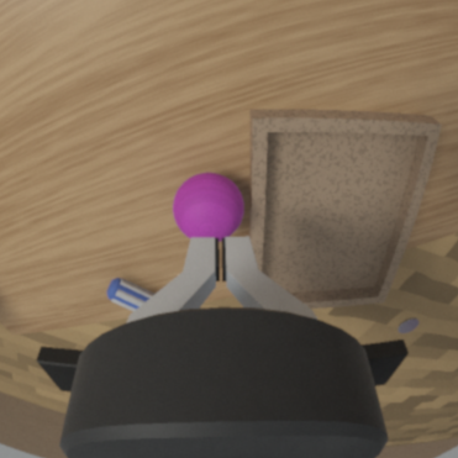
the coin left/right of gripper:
Right
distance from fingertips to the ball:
4.0 centimeters
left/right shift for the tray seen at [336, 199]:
7.4 centimeters to the right
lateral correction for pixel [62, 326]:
Left
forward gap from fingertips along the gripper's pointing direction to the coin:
6.5 centimeters
